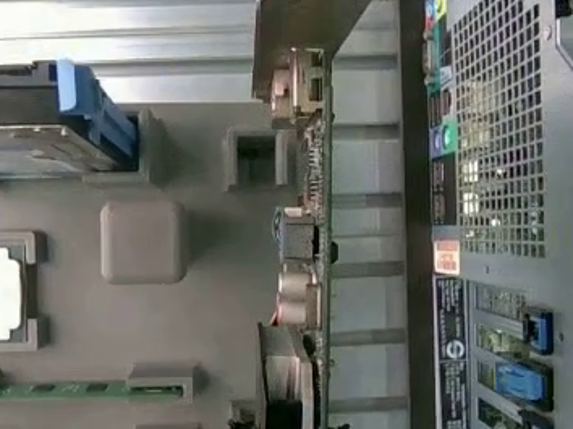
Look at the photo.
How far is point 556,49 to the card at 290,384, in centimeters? 15.7 cm
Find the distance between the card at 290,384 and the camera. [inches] 5.4 in
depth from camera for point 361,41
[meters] 0.378 m
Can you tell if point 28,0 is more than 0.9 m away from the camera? nope
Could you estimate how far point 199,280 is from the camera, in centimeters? 36.0 cm
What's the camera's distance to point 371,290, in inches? 14.7 in
